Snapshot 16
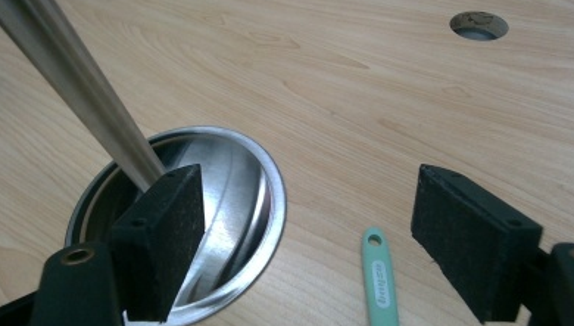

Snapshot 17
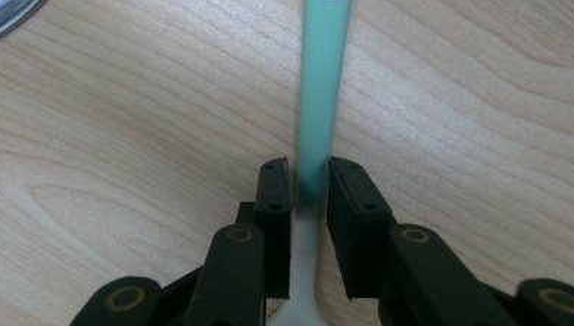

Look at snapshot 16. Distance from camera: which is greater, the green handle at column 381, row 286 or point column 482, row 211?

the green handle at column 381, row 286

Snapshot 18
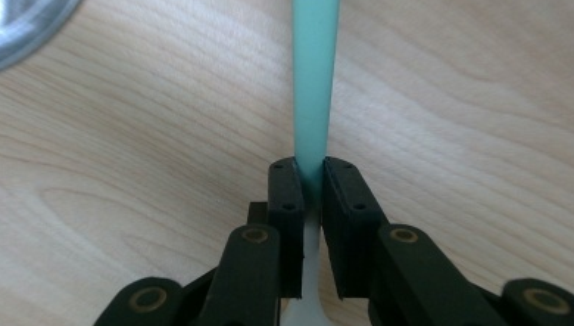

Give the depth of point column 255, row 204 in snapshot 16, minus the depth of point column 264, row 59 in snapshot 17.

100 mm

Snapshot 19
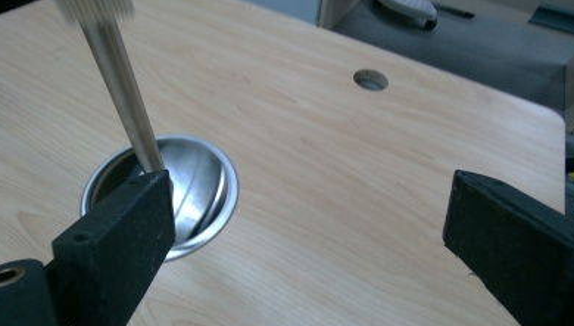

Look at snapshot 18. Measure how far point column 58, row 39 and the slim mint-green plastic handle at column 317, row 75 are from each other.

110 mm

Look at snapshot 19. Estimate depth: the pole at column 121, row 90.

211 mm

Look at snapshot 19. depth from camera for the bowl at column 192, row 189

312 mm

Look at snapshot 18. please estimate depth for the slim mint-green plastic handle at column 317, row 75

79 mm

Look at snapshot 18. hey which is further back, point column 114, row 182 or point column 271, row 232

point column 114, row 182

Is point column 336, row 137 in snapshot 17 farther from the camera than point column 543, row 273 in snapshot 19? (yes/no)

yes

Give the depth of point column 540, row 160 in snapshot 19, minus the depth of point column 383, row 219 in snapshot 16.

178 mm

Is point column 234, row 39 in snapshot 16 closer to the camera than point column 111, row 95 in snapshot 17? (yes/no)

no

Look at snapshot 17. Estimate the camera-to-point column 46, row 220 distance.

115 mm

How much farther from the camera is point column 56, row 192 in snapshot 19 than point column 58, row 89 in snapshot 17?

194 mm

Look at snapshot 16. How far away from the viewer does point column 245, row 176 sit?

219 mm

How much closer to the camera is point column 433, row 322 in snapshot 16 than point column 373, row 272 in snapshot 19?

116 mm

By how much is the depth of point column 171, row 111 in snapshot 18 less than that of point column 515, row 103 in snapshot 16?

111 mm

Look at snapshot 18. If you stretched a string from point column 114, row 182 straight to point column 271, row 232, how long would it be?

90 mm

